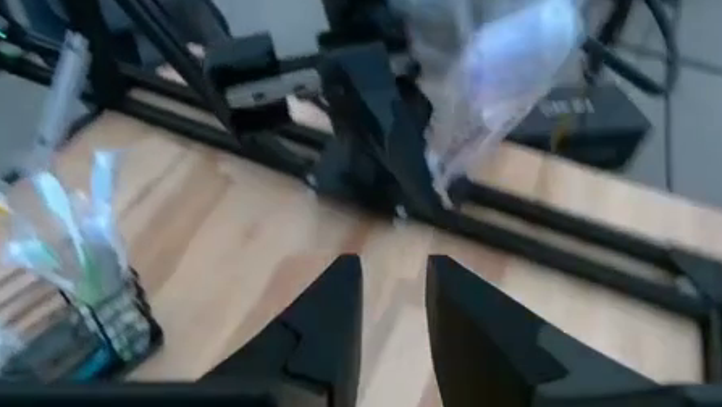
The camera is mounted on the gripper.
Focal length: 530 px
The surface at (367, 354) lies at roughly 479 millimeters from the camera.
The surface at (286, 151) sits 627 millimeters from the camera.
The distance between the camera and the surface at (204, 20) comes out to 1221 millimeters.
